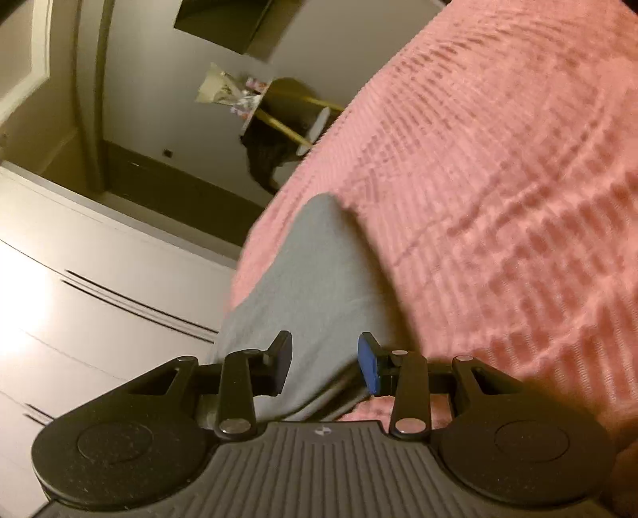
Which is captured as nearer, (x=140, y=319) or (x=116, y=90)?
(x=140, y=319)

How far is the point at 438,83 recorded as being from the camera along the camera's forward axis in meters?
0.292

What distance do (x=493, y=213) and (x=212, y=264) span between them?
1845 mm

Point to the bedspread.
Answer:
(499, 179)

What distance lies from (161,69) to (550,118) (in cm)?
258.6

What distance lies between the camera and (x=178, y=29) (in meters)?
1.362

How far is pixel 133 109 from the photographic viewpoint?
2082mm

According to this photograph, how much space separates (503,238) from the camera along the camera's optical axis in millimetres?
165

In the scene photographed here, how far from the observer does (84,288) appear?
132.0cm

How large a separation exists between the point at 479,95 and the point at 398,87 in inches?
7.68

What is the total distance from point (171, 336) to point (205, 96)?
1.560m

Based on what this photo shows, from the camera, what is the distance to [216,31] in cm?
141.8

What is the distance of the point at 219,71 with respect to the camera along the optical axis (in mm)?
1570

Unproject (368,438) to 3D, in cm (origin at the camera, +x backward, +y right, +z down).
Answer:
(-5.3, 1.0, 3.5)

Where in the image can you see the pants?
(311, 271)

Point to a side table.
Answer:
(279, 116)

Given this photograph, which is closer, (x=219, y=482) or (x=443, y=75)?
(x=219, y=482)

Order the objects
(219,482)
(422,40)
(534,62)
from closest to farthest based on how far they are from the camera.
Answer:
(219,482) → (534,62) → (422,40)

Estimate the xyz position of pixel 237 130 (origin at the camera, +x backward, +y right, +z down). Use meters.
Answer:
(-2.298, -0.712, -1.166)

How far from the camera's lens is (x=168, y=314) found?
1.565 meters
